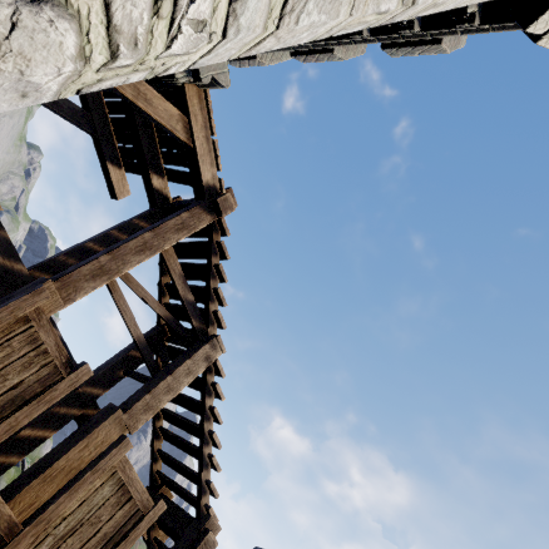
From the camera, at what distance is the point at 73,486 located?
4.09 metres

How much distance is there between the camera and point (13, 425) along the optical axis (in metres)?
3.61

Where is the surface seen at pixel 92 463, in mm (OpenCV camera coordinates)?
(-2016, 2044, 4316)

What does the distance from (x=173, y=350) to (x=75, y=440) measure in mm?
2507

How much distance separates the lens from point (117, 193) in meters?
7.79

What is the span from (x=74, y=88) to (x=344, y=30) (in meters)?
2.23

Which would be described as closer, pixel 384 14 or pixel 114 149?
pixel 384 14

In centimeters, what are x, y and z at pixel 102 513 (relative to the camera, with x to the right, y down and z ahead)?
(-193, 262, 440)

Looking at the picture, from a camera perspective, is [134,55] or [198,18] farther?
[198,18]

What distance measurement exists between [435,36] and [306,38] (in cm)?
680

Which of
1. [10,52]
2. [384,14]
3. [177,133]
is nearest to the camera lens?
[10,52]

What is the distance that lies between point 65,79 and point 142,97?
157 inches

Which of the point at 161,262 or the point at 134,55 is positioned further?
the point at 161,262

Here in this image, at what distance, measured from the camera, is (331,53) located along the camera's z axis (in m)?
10.1

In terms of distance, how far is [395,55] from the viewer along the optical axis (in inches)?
384

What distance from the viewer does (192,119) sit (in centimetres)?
556

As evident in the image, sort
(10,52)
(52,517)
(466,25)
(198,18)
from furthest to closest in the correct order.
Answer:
(466,25) → (52,517) → (198,18) → (10,52)

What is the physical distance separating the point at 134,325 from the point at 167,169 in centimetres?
295

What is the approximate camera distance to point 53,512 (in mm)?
3950

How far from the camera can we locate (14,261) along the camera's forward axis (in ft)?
17.5

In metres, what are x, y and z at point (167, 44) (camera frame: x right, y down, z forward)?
(-0.44, -0.92, 1.53)

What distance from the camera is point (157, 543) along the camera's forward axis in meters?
7.28

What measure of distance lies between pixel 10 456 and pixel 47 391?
269 centimetres
